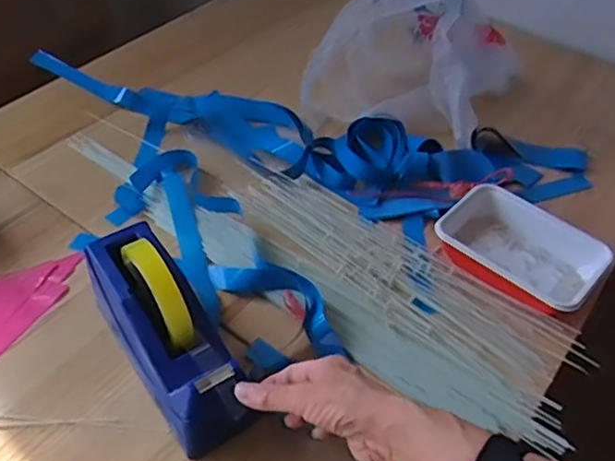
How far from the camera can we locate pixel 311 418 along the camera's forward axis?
0.429 metres

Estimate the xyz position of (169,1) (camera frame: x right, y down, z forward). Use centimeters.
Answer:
(-33.9, -56.3, 152.7)

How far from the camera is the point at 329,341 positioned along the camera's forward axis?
0.604 meters

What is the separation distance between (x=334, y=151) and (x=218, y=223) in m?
0.177

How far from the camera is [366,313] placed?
64.7 centimetres

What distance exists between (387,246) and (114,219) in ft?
1.045

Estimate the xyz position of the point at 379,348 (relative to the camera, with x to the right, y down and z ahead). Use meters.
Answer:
(0.071, 0.118, 0.618)

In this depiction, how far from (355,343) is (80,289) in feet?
0.966

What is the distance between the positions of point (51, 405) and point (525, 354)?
45.8cm

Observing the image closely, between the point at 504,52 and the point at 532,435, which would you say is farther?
the point at 504,52

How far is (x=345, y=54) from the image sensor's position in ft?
2.852

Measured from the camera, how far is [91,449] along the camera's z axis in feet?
1.747

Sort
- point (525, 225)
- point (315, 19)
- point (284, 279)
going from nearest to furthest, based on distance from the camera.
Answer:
point (284, 279) → point (525, 225) → point (315, 19)

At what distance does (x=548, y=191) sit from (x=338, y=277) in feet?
1.065

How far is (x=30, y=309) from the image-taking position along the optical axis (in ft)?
2.099

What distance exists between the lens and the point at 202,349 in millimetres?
511

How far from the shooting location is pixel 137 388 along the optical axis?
0.576m

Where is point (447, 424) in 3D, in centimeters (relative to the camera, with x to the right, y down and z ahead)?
(8.7, 12.1, 38.8)

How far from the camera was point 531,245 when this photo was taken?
0.723 metres

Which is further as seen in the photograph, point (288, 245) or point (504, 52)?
point (504, 52)

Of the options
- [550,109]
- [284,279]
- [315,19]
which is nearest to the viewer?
[284,279]

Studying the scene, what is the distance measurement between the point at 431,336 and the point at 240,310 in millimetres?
198

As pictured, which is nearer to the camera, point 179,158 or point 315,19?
point 179,158
